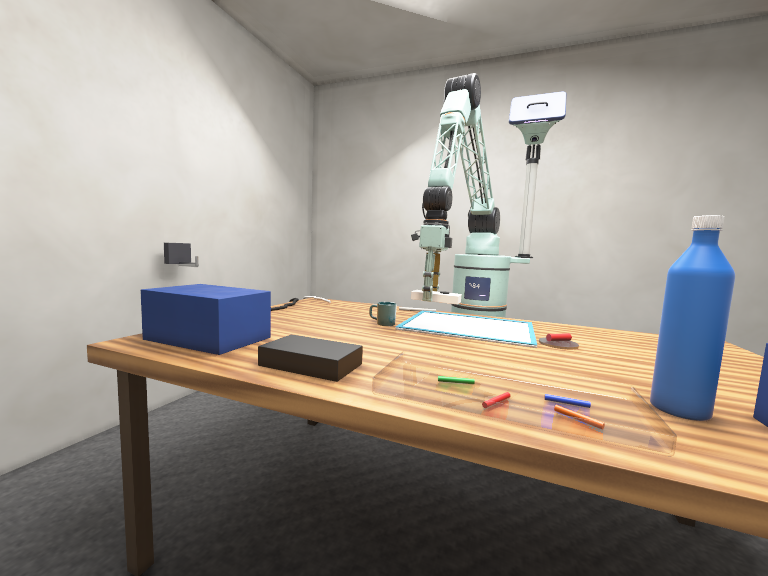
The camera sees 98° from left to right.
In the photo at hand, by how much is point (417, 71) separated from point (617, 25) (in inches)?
55.95

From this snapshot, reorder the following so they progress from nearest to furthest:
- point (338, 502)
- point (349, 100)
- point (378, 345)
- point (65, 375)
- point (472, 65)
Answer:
point (378, 345) → point (338, 502) → point (65, 375) → point (472, 65) → point (349, 100)

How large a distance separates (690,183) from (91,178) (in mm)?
3565

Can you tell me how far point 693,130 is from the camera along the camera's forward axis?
2241mm

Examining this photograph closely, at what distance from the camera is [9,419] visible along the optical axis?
1.419 m

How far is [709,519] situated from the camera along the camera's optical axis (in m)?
0.443

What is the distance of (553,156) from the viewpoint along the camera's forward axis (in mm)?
2552

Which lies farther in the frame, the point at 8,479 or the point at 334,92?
the point at 334,92

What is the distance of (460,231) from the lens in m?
2.855

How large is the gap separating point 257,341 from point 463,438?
2.260ft

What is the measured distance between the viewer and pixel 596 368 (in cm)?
89.9

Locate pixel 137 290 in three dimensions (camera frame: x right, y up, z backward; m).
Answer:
(-1.372, -0.014, -1.862)

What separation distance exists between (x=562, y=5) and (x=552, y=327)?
2.058 m

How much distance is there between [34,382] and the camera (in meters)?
1.485

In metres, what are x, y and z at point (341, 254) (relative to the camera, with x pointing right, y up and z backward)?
(-0.418, 0.330, -3.291)

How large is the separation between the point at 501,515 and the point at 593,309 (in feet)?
6.019

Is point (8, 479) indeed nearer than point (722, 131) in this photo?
Yes

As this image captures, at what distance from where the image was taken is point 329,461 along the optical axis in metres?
1.592

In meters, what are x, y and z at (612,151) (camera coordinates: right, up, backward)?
(1.650, 0.986, -2.414)

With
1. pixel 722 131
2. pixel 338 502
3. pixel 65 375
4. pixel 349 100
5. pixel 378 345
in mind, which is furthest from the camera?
pixel 349 100

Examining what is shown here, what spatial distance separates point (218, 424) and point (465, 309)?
4.945ft

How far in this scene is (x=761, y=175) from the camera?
2140 mm

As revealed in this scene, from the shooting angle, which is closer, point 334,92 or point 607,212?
point 607,212
